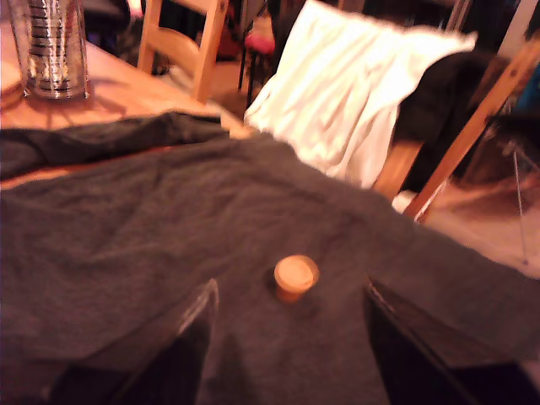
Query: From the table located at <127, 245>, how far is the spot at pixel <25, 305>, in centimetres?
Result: 8.8
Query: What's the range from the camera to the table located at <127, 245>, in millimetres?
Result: 335
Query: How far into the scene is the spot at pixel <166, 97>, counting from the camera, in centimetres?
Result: 65.7
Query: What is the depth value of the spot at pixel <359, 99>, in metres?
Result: 0.594
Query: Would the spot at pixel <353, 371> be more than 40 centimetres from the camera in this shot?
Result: no
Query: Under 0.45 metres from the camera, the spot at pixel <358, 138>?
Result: no
